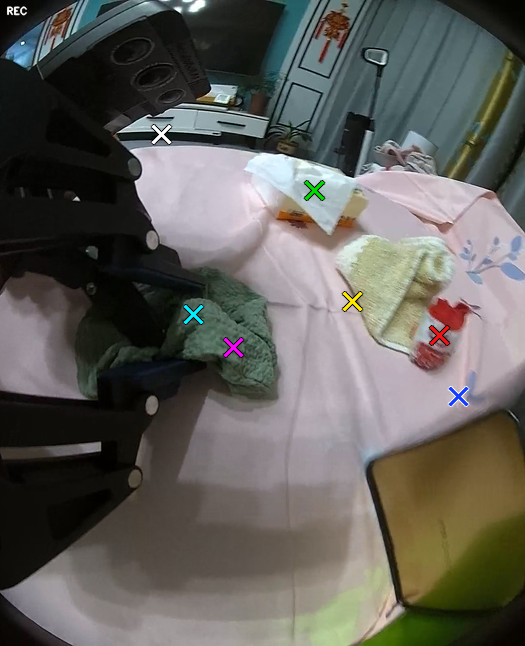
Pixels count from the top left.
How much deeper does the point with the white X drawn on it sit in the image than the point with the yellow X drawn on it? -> About 128.6 centimeters.
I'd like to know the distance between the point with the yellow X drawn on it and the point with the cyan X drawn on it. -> About 14.4 centimeters.
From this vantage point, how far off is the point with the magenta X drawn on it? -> About 10.5 centimeters.
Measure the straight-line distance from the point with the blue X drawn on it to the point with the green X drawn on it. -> About 24.6 centimeters.
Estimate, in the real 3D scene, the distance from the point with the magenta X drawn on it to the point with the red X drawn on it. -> About 15.8 centimeters.
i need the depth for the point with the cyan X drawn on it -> About 10.0 centimeters.
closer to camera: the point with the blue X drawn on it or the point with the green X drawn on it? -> The point with the blue X drawn on it.
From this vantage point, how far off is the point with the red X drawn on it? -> About 15.5 centimeters.
